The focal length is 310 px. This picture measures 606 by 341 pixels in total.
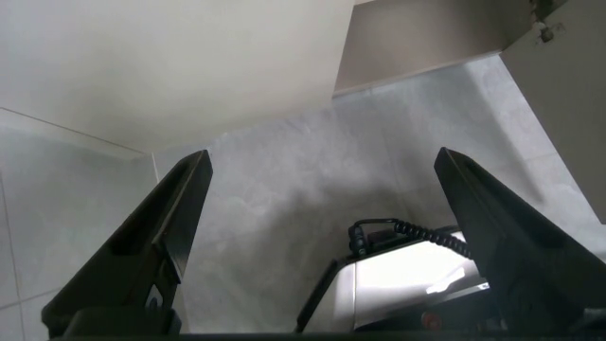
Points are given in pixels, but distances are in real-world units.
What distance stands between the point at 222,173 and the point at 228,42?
1.497ft

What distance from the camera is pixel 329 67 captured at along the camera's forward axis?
0.466 metres

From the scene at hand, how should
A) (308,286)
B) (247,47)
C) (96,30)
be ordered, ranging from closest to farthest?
(96,30) → (247,47) → (308,286)

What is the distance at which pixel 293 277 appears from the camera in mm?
715

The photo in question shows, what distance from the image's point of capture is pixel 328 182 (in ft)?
2.417

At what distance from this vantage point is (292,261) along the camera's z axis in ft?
2.358

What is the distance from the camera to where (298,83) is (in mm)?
490

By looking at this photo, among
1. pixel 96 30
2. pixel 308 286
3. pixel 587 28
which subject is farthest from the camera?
pixel 308 286

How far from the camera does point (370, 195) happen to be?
0.731 meters

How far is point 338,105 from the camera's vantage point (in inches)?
29.78

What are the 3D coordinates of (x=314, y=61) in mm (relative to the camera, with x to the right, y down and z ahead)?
(19, -158, 428)

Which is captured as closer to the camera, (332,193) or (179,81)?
(179,81)

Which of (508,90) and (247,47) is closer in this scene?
(247,47)

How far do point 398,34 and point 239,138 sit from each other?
420mm

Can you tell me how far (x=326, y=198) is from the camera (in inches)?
28.84

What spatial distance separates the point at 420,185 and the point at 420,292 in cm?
31.1

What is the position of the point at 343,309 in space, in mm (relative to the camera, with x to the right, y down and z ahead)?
(64, 206, 472)

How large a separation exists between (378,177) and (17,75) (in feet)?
2.107

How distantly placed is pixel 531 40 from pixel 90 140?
774mm

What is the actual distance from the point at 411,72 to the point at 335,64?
237 mm

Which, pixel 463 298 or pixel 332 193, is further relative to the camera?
pixel 332 193

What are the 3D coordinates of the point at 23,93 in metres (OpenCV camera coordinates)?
(-0.284, -0.083, 0.313)

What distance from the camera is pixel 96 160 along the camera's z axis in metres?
0.530
